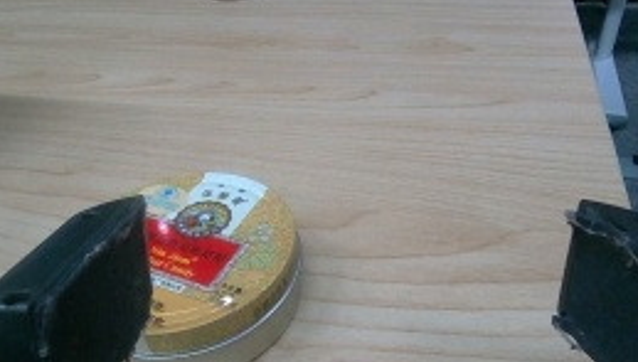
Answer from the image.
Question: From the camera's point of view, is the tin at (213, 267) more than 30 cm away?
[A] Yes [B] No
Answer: [B] No

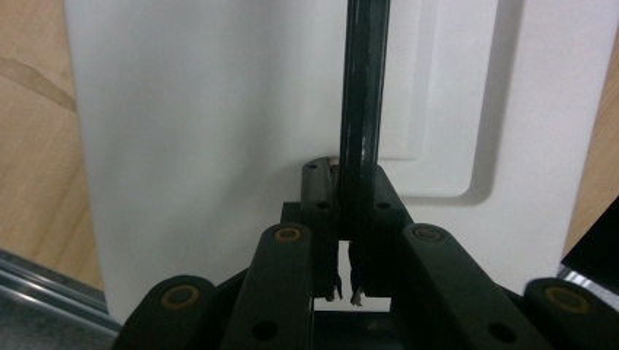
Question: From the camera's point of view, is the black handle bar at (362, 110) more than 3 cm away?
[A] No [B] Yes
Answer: [B] Yes

